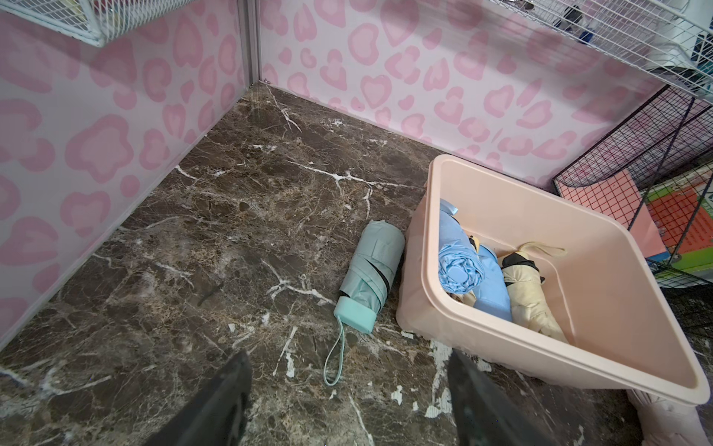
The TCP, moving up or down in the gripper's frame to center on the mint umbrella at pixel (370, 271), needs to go 0.12 meters down.
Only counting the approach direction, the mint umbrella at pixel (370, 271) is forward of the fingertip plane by 0.22 meters.
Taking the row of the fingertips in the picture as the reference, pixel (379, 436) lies below it.
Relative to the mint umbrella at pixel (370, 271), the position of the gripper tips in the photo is lower.
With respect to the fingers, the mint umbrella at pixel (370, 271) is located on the right.
